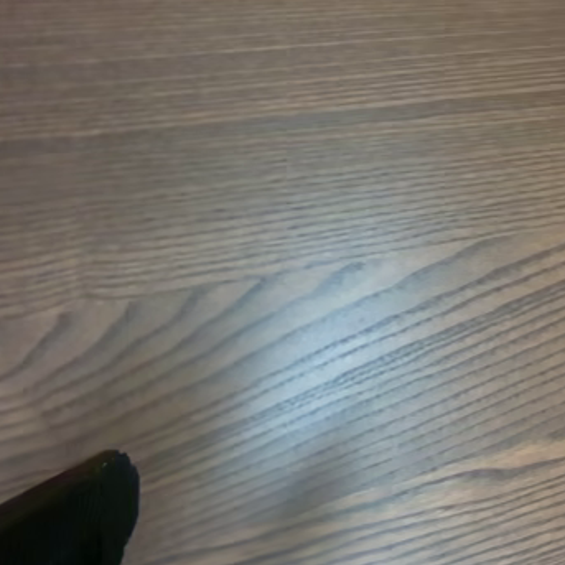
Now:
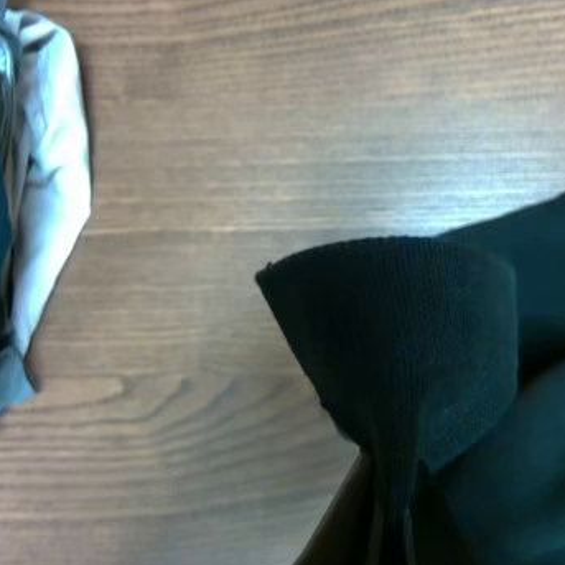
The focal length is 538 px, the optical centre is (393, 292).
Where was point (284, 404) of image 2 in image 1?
[197, 321]
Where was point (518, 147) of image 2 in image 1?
[399, 31]
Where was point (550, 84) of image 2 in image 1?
out of view
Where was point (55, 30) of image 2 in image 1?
out of view
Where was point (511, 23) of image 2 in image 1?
out of view
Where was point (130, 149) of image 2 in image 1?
out of view
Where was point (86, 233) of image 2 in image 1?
out of view
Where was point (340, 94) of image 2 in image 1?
out of view
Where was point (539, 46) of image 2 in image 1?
out of view
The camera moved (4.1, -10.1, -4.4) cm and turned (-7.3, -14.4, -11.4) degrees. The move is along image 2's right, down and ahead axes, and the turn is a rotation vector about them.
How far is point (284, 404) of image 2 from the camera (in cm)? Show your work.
In image 1: (197, 321)
Lens distortion: small
Corrected for the turn = (197, 321) rotated by (7.3, 14.4, 11.4) degrees = (344, 228)
Disparity in y = 228 - 404 = -176 px
Pixels from centre = 228 - 292 = -64 px
Depth = (focal length * move down - pixels from centre * move ahead) / disparity = (538 * (-10.1) - (-64) * (-4.4)) / (-176) = (-5433.8 - 281.6) / (-176) = -5715.4 / (-176) = 32.5 cm
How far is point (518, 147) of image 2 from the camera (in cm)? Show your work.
In image 1: (399, 31)
Lens distortion: small
Corrected for the turn = (399, 31) rotated by (7.3, 14.4, 11.4) degrees = (610, -54)
Disparity in y = -54 - 147 = -201 px
Pixels from centre = -54 - 292 = -346 px
Depth = (focal length * move down - pixels from centre * move ahead) / disparity = (538 * (-10.1) - (-346) * (-4.4)) / (-201) = (-5433.8 - 1522.4) / (-201) = -6956.2 / (-201) = 34.6 cm
